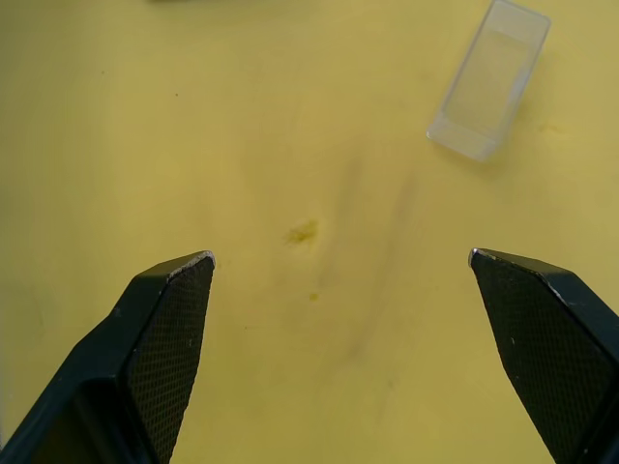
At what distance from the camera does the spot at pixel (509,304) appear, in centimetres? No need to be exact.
around 9 cm

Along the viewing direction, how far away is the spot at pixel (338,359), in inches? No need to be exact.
around 6 in

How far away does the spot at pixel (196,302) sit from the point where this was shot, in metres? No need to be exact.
around 0.09 m

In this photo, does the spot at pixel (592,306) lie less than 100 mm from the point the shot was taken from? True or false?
true

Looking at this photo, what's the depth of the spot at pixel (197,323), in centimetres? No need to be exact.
around 9 cm

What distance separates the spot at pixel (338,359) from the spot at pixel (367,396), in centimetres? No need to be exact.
around 2 cm

